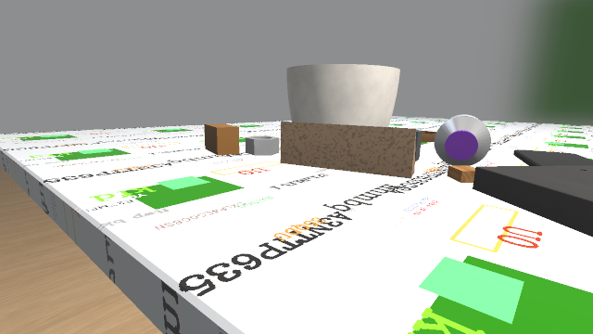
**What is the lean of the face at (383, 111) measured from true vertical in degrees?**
10°

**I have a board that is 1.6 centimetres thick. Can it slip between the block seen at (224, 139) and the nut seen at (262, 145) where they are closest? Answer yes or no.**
No

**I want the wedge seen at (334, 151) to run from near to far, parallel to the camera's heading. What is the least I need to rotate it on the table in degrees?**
65°

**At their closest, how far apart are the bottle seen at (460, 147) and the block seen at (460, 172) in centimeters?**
1.3 centimetres

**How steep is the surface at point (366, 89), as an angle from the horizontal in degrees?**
85°

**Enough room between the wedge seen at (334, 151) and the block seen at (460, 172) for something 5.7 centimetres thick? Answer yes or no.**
No

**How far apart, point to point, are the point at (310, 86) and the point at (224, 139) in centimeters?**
12.8 centimetres

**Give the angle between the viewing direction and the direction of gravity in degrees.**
78°

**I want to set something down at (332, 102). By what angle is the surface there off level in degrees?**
83°

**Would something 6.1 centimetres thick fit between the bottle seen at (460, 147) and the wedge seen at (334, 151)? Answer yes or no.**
No

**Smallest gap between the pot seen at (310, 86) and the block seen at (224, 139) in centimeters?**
8.2 centimetres

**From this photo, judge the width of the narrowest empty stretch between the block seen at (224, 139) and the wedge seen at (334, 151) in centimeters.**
7.5 centimetres

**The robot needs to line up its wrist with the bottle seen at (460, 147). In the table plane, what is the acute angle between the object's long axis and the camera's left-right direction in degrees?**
62°

